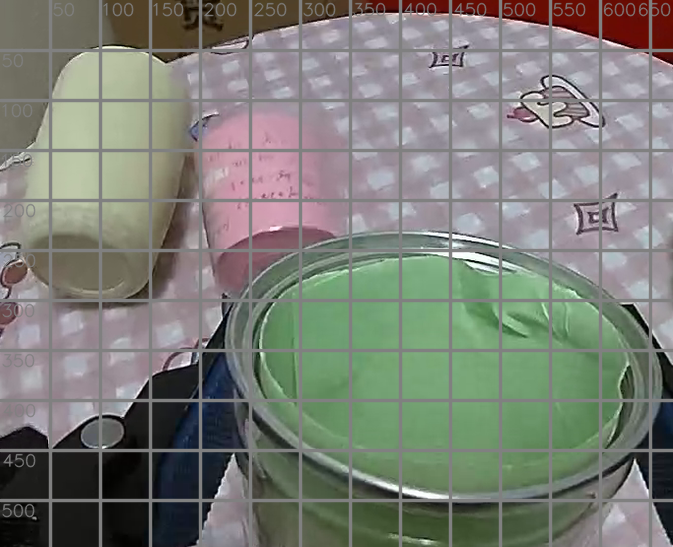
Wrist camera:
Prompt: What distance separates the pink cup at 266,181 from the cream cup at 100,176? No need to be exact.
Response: The cream cup at 100,176 lies at a distance from the pink cup at 266,181 of about 71 mm.

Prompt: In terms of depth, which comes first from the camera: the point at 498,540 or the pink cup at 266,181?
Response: Comparing how far the point at 498,540 and the pink cup at 266,181 are from the camera, the nearer is the point at 498,540.

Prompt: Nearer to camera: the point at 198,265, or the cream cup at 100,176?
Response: Measured from the camera, the closer of the point at 198,265 and the cream cup at 100,176 is the cream cup at 100,176.

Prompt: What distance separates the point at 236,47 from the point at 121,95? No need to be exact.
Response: Measured in 3D, the distance from the point at 236,47 to the point at 121,95 is 169 mm.

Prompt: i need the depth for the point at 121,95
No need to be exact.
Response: The camera sees the point at 121,95 at a depth of 260 mm.

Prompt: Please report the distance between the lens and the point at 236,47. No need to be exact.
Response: Measured from the camera, the point at 236,47 is 407 mm away.

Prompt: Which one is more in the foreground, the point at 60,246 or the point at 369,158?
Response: Looking at the point at 60,246 and the point at 369,158, what sits nearer the lens is the point at 60,246.

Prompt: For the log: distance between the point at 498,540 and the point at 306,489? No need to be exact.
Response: The actual distance between the point at 498,540 and the point at 306,489 is close to 27 mm.

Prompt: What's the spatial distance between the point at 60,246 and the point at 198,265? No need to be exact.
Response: Straight-line distance, the point at 60,246 to the point at 198,265: 71 mm.

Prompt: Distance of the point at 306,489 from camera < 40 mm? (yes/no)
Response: No.

